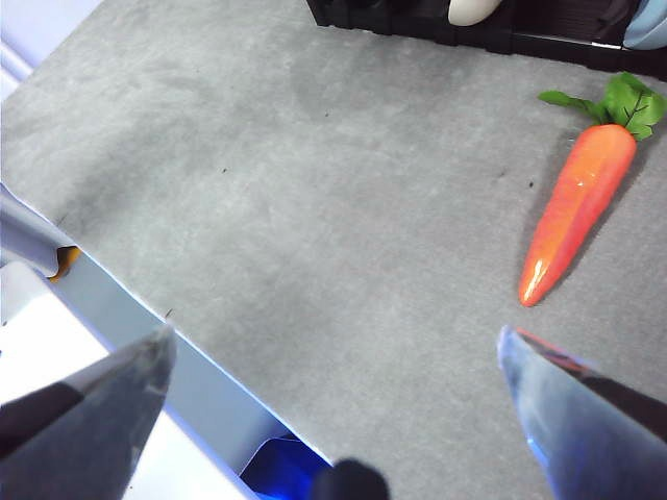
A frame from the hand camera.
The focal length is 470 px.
<question>If you stretched a string from the surface at (148, 389) straight to the surface at (489, 227), how long would it be in cm? A rough figure will do. Reply in plain English.</question>
<answer>Somewhere around 30 centimeters.</answer>
<question>If you stretched a string from the surface at (152, 475) straight to the surface at (575, 484), how long would it be in cm? A rough figure will do. Reply in plain English.</question>
<answer>Somewhere around 35 centimeters.</answer>
<question>If you stretched a string from the surface at (353, 77) straight to the surface at (44, 434), how long would it be in cm? A rough figure will do. Reply in plain English.</question>
<answer>Somewhere around 47 centimeters.</answer>
<question>Find the depth of the surface at (353, 77). Use cm. A rough figure will do. Reply in plain English.</question>
<answer>The depth is 49 centimeters.</answer>
